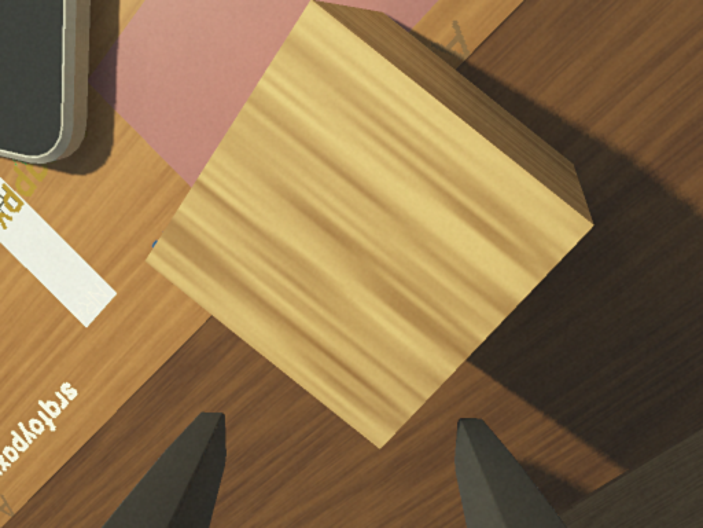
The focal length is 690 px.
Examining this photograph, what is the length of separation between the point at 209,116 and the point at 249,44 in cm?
1.8

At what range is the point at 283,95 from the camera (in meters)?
0.096

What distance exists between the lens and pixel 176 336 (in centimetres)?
17.1

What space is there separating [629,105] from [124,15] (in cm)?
10.6

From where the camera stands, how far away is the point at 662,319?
141mm

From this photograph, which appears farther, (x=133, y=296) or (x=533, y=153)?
(x=133, y=296)

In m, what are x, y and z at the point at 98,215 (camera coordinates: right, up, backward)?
(-0.061, 0.012, -0.166)

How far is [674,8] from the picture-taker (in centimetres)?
12.4

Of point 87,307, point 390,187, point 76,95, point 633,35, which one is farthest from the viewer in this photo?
point 87,307

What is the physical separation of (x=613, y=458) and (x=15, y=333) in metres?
0.152

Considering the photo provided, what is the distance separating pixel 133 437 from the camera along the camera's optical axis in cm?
18.4

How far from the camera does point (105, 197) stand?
0.164 m

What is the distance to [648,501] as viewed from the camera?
1.024 m

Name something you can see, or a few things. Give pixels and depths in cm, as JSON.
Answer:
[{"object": "block", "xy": [370, 217], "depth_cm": 9.9}]

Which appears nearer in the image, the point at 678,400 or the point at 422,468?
the point at 678,400

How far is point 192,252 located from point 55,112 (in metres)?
0.067

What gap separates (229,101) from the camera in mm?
149

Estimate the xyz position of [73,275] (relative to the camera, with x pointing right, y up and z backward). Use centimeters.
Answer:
(-7.0, -0.3, -17.3)
